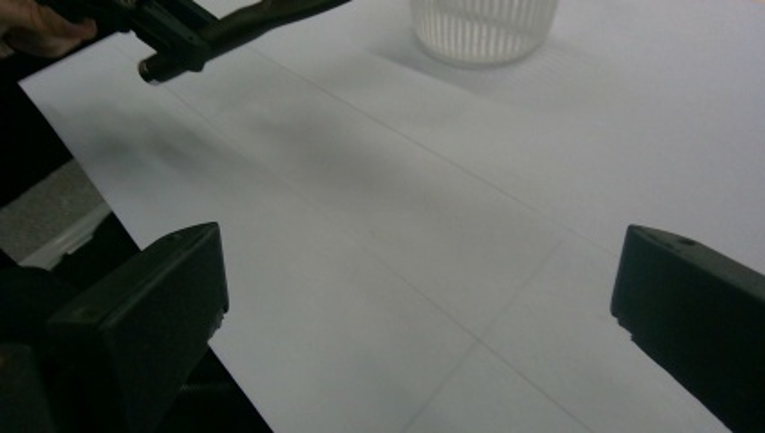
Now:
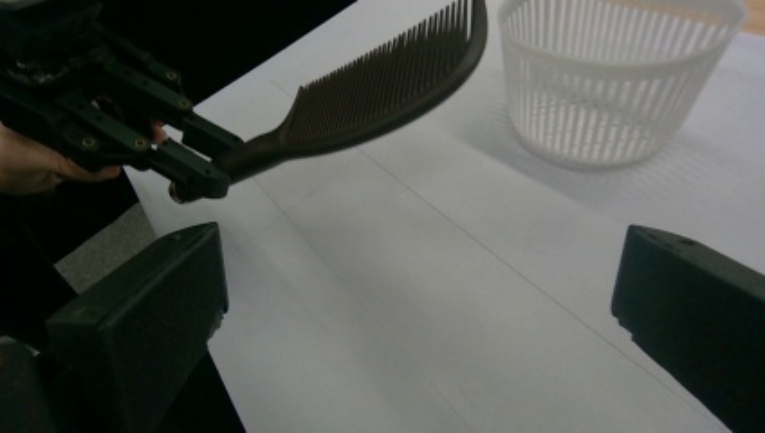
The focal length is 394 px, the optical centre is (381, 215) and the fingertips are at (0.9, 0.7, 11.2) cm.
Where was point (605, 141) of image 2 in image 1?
[490, 41]
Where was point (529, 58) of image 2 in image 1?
out of view
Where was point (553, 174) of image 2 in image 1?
[451, 73]
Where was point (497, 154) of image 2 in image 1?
[404, 62]
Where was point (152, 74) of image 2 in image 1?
out of view
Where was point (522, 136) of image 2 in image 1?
[424, 44]
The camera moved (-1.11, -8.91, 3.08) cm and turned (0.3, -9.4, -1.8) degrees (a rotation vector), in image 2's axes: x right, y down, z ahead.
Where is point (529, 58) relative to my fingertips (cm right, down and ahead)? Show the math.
Match in image 1: out of view, so can't triangulate
Estimated depth ≈ 25.4 cm
Right of the camera = (x − centre x) × depth ÷ focal length = (529 − 381) × 25.4 ÷ 394 = 9.5 cm
Down from the camera = (y − centre y) × depth ÷ focal length = (58 − 215) × 25.4 ÷ 394 = -10.1 cm
Offset = (right, down, depth) − fingertips = (9.5, -10.1, 25.4) − (0.9, 0.7, 11.2) = (8.6, -10.8, 14.2) cm
Between the fingers? no
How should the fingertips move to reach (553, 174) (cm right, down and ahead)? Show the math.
Match in image 1: (451, 73)
Lens distortion: small
Corrected for the turn = (451, 73) rotated by (-0.3, 9.4, 1.8) degrees = (525, 72)
Parallax in y = 72 − 174 = -102 px
Pixels from centre = 72 − 215 = -143 px
Depth = (focal length × move down − pixels from centre × move ahead) ÷ parallax = (394 × (-8.91) − (-143) × 3.08) ÷ (-102) = (-3510.54 − (-440.44)) ÷ (-102) = -3070.1 ÷ (-102) = 30.1 cm
Right of the camera = (x − centre x) × depth ÷ focal length = (553 − 381) × 30.1 ÷ 394 = 13.1 cm
Down from the camera = (y − centre y) × depth ÷ focal length = (174 − 215) × 30.1 ÷ 394 = -3.1 cm
Offset = (right, down, depth) − fingertips = (13.1, -3.1, 30.1) − (0.9, 0.7, 11.2) = (12.2, -3.8, 18.9) cm
Between the fingers? no
